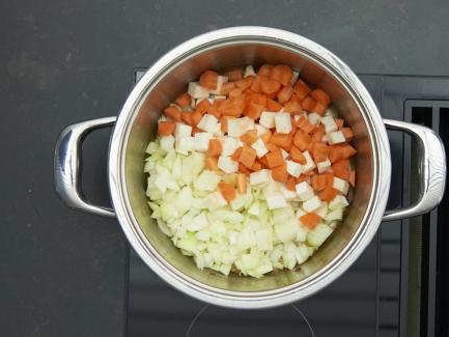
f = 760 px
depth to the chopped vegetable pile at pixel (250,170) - 74 cm
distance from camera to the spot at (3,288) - 87 cm
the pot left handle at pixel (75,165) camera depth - 71 cm
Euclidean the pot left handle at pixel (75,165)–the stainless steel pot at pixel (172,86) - 12 cm
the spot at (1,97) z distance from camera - 87 cm
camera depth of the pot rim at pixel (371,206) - 69 cm
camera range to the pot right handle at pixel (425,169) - 70 cm
